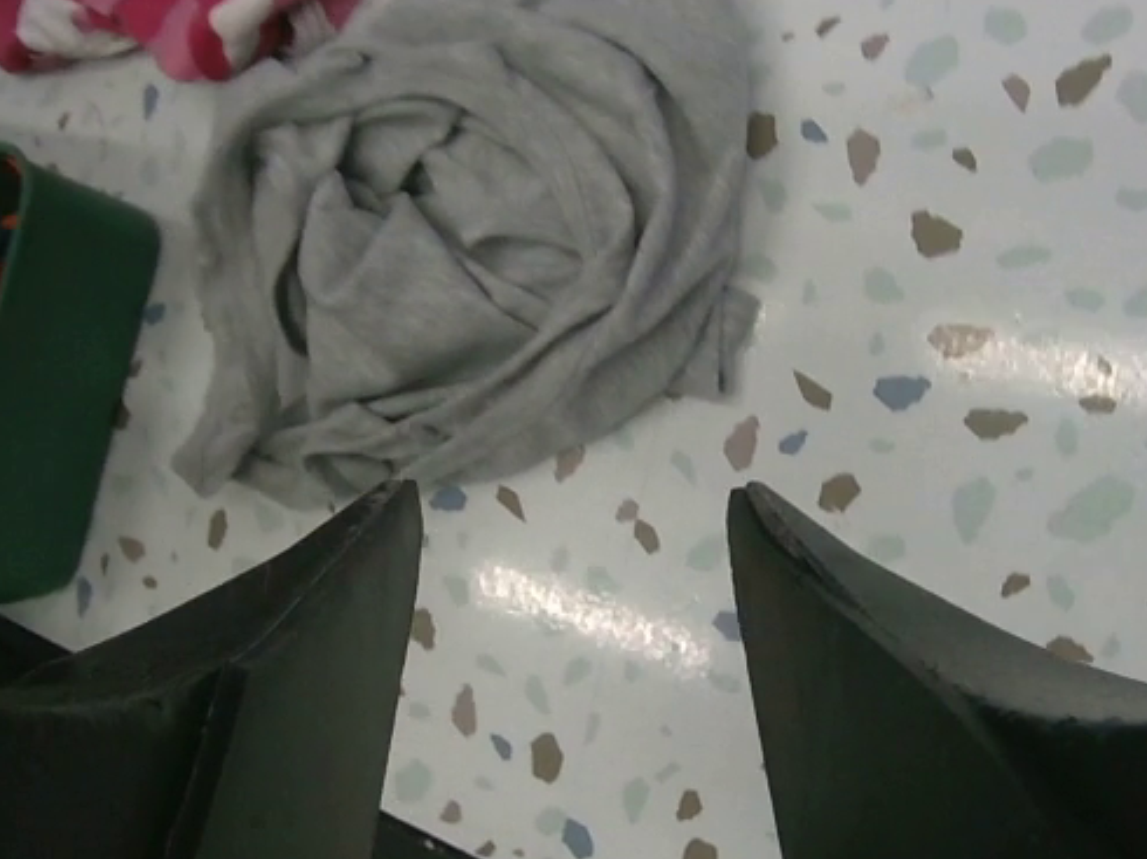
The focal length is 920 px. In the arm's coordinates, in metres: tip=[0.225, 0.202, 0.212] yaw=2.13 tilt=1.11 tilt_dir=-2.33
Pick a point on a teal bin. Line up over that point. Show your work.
Teal bin: pixel (40, 389)
Going straight down, the gripper lands at: (829, 533)
Gap right in the image ≈ -0.360 m
Gap up in the image ≈ 0.070 m
Image right, in the arm's axes = (cos(yaw), sin(yaw)) = (cos(2.13), sin(2.13)) = (-0.531, 0.848)
Image up, in the arm's axes = (-sin(yaw), cos(yaw)) = (-0.848, -0.531)
Move = gap right × image right + gap up × image up = -0.360 × (-0.531, 0.848) + 0.070 × (-0.848, -0.531) = (0.132, -0.342) m
Goal = tip + move = (0.225, 0.202) + (0.132, -0.342) = (0.357, -0.140) m
Distance to move = √(0.132² + (-0.342)²) = 0.367 m
Already lined up (within 0.02 m)? 0.367 ≥ 0.02, so no
